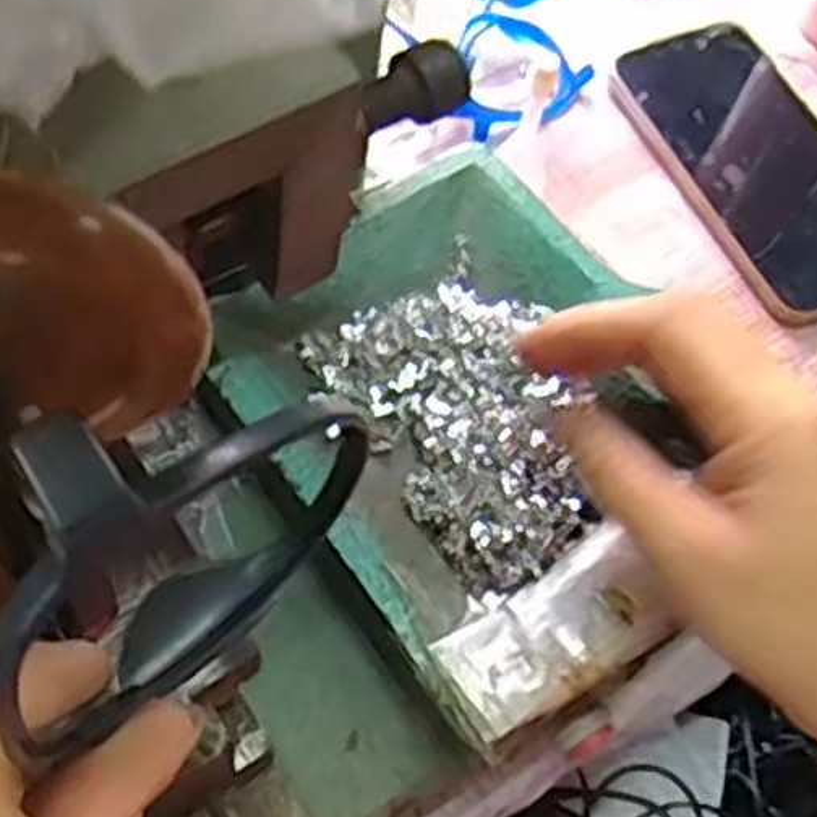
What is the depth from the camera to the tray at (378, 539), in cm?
39.0
